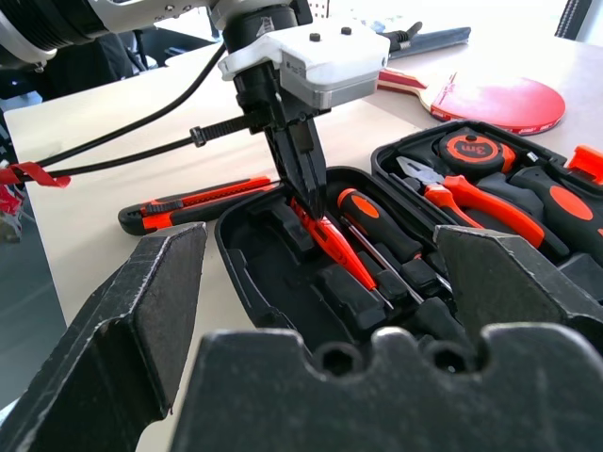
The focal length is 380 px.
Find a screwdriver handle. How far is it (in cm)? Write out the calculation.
Pixel: (365, 214)
Edge pixels: (368, 237), (389, 214)
Apparent size = √((389 - 368)² + (237 - 214)²) = 31 px
True size ≈ 2.2 cm
Distance = focal length × true size / apparent size = 380 × 2.2 / 31 = 27.0 cm
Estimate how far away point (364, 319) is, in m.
0.215
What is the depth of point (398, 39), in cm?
19.8
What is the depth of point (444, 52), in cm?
55.7
